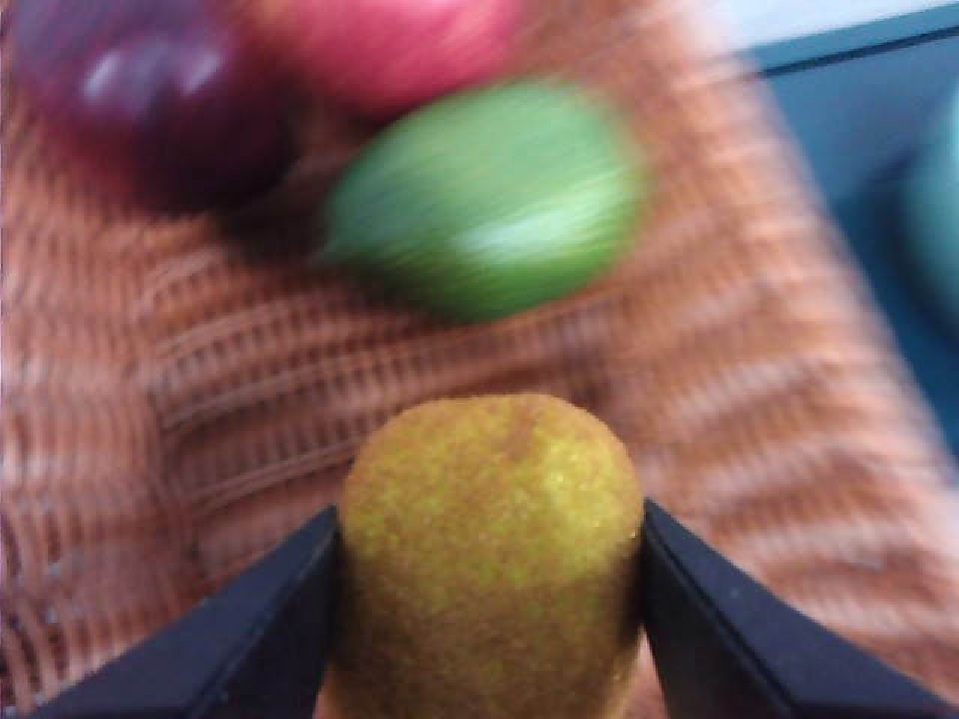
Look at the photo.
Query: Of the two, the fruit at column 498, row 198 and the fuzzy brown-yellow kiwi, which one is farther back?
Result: The fruit.
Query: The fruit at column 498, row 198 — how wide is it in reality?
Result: 2.1 in.
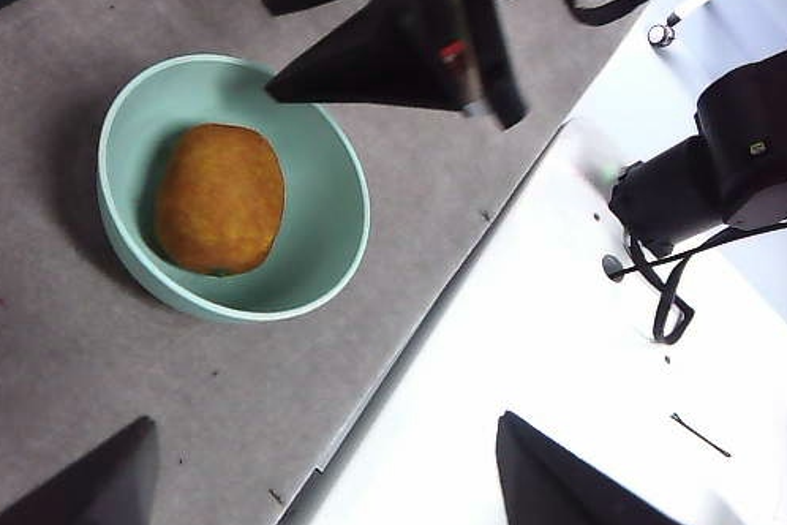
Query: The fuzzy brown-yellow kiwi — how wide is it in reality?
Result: 2.2 in.
